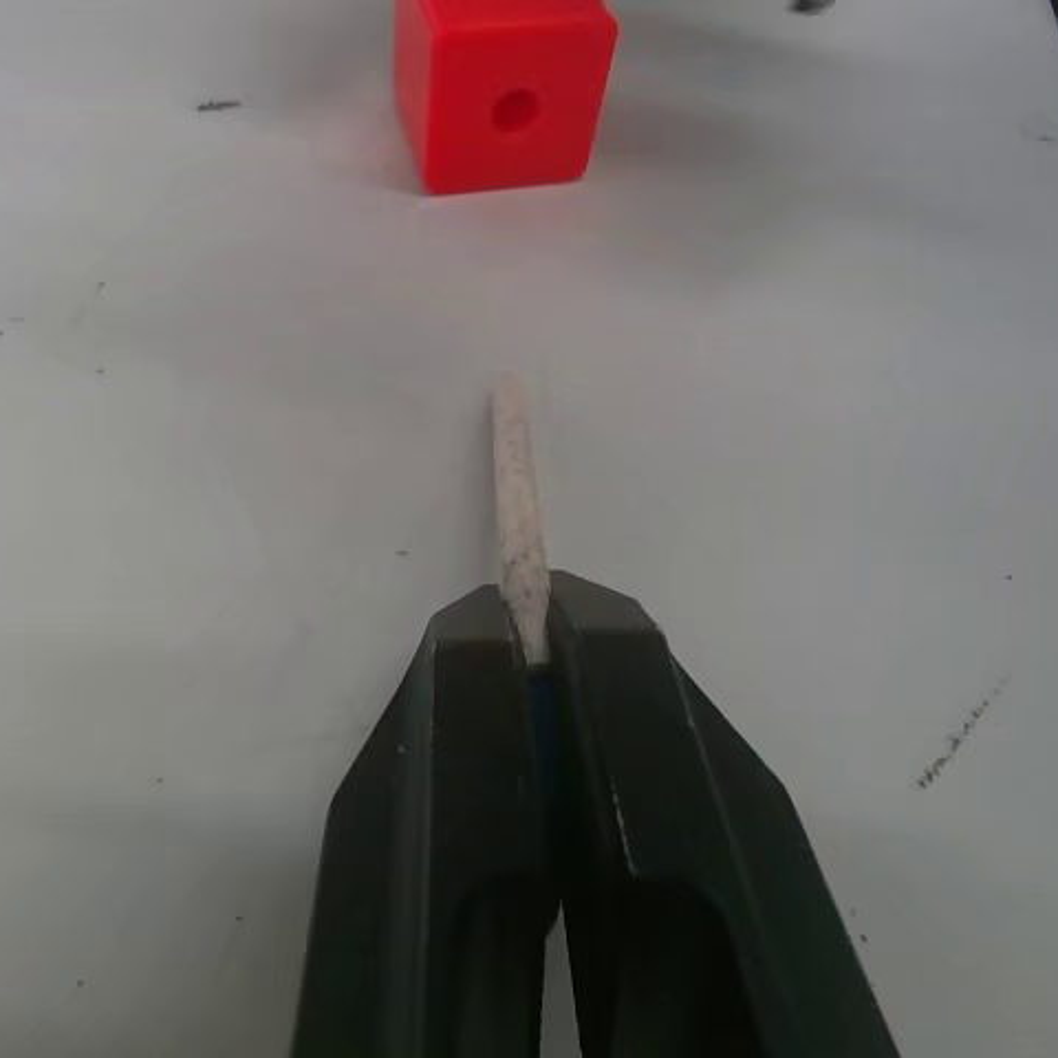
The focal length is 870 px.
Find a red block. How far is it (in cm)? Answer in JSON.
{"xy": [503, 91], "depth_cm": 13.2}
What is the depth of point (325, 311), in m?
0.128
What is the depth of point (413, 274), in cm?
13.3
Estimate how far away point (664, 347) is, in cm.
12.9
